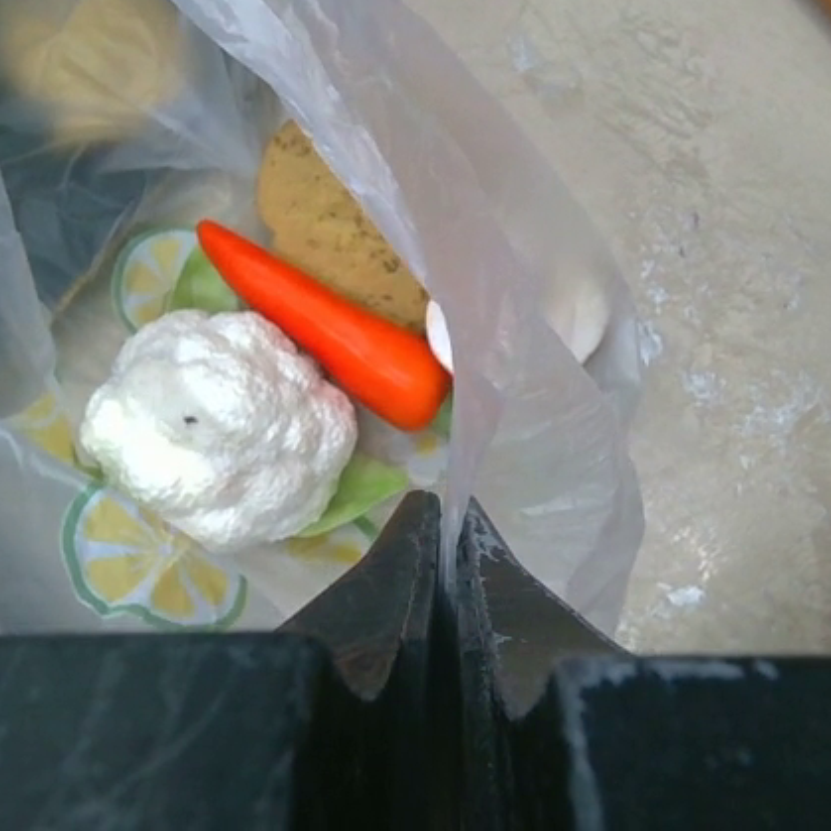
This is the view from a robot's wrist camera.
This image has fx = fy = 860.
<question>How far does the cauliflower at [221, 429] sit from the carrot at [373, 356]?
[A] 4.2 centimeters [B] 7.5 centimeters</question>
<answer>B</answer>
<question>Please work out how wide the cauliflower at [221, 429] is.
[A] 16.8 centimeters [B] 11.2 centimeters</question>
<answer>B</answer>
